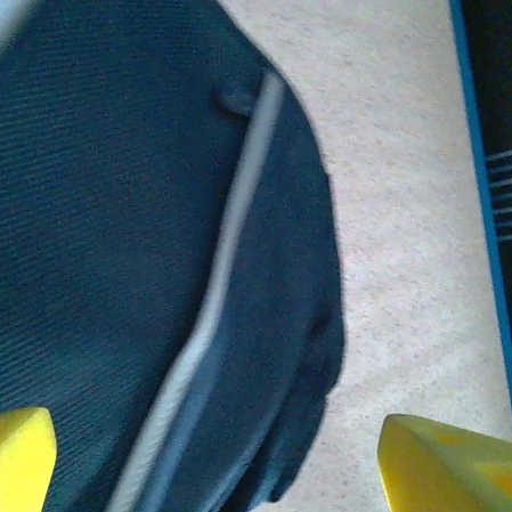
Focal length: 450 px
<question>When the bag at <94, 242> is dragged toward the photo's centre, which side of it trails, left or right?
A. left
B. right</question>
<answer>A</answer>
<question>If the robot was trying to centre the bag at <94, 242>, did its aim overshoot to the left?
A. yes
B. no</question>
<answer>B</answer>
